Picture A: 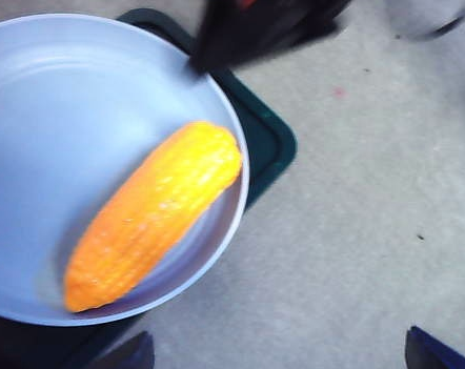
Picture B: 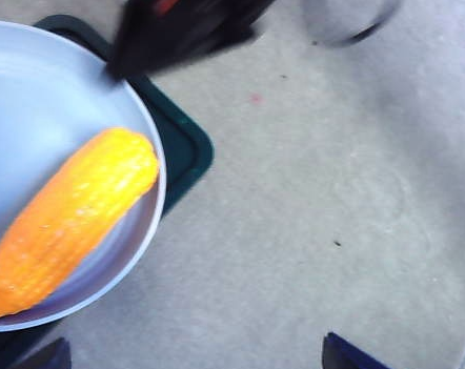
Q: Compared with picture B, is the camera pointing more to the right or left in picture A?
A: left
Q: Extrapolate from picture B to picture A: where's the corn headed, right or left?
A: right
